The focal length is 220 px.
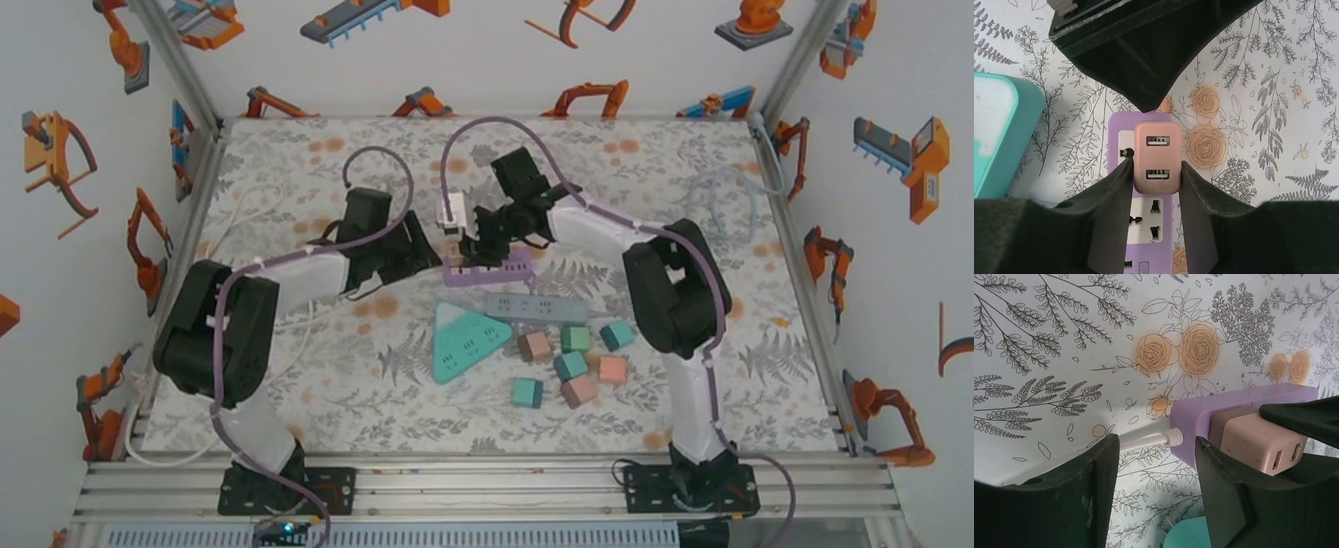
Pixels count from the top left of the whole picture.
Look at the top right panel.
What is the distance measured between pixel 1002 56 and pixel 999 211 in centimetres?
19.3

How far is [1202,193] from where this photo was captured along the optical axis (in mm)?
88

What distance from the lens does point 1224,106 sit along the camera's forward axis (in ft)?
0.689

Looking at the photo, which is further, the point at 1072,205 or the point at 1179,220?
the point at 1179,220

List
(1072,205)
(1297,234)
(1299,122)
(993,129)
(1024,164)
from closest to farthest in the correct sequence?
(1297,234)
(1072,205)
(993,129)
(1024,164)
(1299,122)

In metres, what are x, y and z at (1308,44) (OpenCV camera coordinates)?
(0.153, -0.093, 0.226)

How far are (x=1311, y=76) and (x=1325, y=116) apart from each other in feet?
0.144

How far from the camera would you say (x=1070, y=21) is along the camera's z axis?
0.084m

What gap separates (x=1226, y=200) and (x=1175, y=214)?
0.129 metres

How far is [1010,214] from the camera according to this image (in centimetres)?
3.3

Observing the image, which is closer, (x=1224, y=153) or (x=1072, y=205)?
(x=1072, y=205)

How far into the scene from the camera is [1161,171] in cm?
12.3

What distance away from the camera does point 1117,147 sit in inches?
6.44

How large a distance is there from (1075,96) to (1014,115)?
0.059m

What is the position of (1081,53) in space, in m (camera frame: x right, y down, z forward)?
(-0.033, -0.036, 0.097)

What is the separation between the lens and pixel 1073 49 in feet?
0.294

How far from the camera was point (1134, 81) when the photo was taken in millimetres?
128
